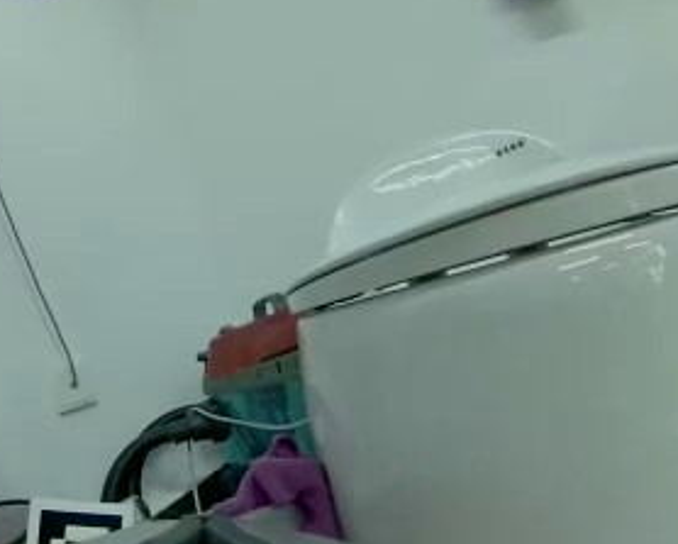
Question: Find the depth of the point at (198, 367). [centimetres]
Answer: Depth: 87.3 centimetres.

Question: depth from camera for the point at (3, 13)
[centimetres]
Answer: Somewhere near 61.9 centimetres.

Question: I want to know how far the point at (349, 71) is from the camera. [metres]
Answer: I'd estimate 0.998 metres.

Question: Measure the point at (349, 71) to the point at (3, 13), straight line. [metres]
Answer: About 0.941 metres apart.

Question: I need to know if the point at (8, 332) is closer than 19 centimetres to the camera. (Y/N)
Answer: N

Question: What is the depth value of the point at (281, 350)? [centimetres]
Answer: 65.5 centimetres.

